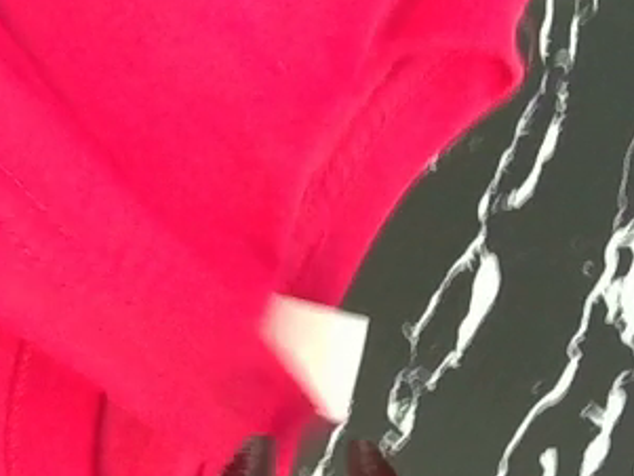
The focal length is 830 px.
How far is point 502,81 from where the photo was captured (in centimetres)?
20.8

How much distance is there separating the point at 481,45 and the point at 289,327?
0.262 ft

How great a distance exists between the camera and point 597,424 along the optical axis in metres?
0.261

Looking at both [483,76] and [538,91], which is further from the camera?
[538,91]

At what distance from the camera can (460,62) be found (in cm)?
20.1

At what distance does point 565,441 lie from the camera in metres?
0.256

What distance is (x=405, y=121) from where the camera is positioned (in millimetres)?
204

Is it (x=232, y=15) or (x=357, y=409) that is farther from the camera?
(x=357, y=409)

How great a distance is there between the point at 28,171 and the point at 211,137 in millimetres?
41

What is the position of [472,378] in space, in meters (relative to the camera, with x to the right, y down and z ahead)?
(0.045, 0.041, 0.236)

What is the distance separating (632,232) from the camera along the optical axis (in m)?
0.257

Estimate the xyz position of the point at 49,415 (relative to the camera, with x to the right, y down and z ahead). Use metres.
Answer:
(-0.059, 0.039, 0.179)

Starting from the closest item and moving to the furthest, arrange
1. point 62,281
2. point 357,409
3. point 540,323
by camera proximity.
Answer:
point 62,281
point 357,409
point 540,323

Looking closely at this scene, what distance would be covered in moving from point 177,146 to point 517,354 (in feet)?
0.397

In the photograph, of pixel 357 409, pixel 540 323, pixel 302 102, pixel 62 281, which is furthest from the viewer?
pixel 540 323

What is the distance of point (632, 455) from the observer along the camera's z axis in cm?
27.1

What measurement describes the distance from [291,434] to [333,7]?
0.100 m

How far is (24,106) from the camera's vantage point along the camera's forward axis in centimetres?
16.1

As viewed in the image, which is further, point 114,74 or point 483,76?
point 483,76

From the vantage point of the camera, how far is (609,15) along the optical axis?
24.1cm

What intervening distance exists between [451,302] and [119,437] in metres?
0.098

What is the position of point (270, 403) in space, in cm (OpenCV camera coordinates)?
(-1.1, 3.8, 18.7)

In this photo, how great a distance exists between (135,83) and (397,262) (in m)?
0.083
